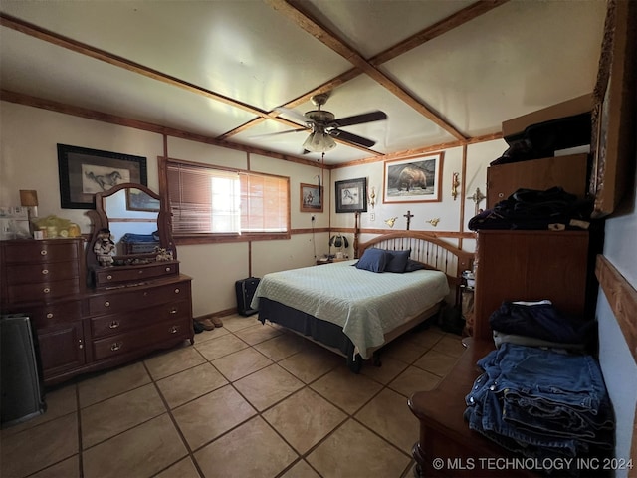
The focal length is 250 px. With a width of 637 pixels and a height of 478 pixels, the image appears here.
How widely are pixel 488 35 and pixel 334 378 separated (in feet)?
9.01

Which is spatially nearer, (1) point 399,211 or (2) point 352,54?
(2) point 352,54

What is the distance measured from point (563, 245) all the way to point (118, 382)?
11.1 feet

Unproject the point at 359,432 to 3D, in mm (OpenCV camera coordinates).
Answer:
(283, 1326, 1718)

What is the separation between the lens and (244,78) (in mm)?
1936

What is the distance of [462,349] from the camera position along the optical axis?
2.91 meters

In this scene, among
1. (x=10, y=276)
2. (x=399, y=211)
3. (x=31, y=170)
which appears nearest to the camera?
(x=10, y=276)

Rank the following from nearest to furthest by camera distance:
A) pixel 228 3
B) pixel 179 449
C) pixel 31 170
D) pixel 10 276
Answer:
pixel 228 3 < pixel 179 449 < pixel 10 276 < pixel 31 170

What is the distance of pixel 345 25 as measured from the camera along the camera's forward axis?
142 cm

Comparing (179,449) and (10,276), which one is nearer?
(179,449)

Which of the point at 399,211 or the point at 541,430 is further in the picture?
the point at 399,211

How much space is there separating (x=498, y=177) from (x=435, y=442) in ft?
5.28

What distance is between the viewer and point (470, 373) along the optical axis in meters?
1.15

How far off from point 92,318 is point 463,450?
2.93 metres

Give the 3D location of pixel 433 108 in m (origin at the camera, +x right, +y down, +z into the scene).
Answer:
(1.14, -1.29, 2.48)

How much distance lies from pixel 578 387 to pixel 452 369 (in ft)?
1.52

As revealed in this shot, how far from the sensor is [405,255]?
12.2ft

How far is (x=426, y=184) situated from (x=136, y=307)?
13.3 feet

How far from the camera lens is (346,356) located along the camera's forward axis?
232 cm

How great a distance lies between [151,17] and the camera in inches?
54.1

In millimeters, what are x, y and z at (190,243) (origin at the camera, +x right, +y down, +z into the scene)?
(-1736, 61, 3404)

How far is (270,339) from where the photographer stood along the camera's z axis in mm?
3072

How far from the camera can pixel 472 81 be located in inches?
76.8
